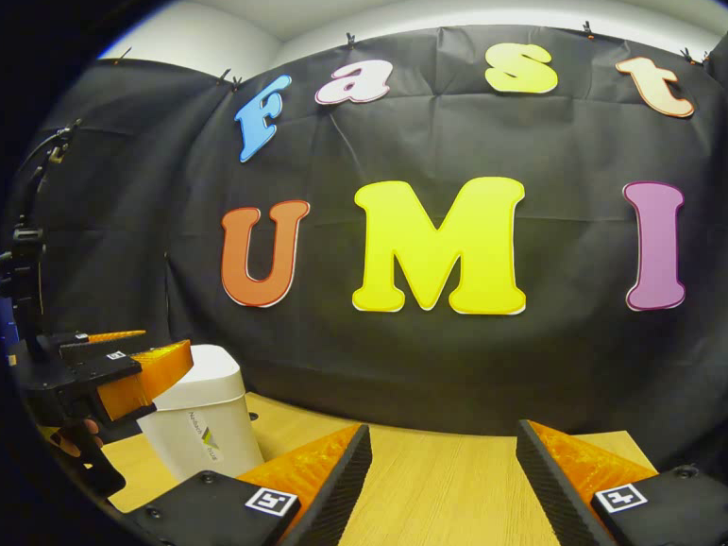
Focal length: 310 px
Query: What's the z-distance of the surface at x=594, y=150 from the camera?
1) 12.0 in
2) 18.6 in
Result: 2
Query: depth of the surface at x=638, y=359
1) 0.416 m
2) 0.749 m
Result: 1
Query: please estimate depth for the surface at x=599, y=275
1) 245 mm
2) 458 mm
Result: 2
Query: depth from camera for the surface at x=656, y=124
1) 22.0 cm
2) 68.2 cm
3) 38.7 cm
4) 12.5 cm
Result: 3
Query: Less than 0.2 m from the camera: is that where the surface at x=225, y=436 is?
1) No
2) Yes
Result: 1
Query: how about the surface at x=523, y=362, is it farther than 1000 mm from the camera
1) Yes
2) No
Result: 2
